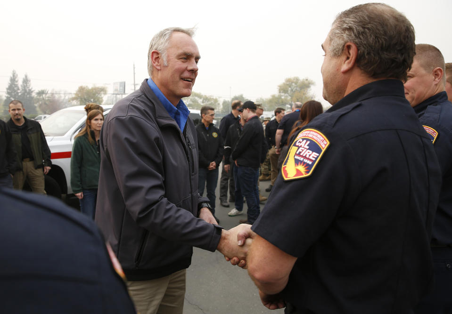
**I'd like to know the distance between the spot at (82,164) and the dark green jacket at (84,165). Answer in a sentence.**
My estimate is 3 cm.

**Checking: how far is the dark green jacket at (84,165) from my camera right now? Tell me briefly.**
Roughly 467 cm from the viewpoint.

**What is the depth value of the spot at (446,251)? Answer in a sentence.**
I'd say 253 cm.

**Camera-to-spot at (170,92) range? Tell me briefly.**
Depth: 267 cm.

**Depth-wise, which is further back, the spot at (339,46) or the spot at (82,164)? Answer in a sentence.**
I think the spot at (82,164).

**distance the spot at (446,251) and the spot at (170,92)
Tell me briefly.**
roughly 207 cm

